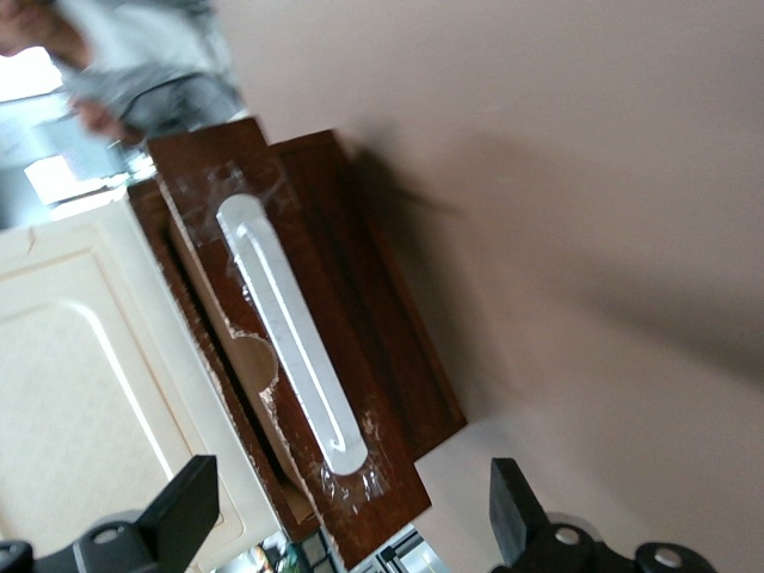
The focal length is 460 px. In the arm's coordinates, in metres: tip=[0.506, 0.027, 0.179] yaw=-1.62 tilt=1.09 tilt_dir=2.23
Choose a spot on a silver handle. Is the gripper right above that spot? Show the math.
Silver handle: at (293, 342)
Where the gripper would land: (657, 246)
Error right in the image: about -0.132 m
Error up in the image: about -0.099 m
Image right, in the arm's axes = (cos(yaw), sin(yaw)) = (cos(-1.62), sin(-1.62)) = (-0.049, -0.999)
Image up, in the arm's axes = (-sin(yaw), cos(yaw)) = (0.999, -0.049)
Move = error right * image right + error up * image up = -0.132 * (-0.049, -0.999) + (-0.099) * (0.999, -0.049) = (-0.092, 0.137) m
Goal = tip + move = (0.506, 0.027) + (-0.092, 0.137) = (0.414, 0.164) m
Distance to move = sqrt((-0.092)^2 + 0.137^2) = 0.165 m
Lined up (within 0.02 m)? 0.165 >= 0.02, so no
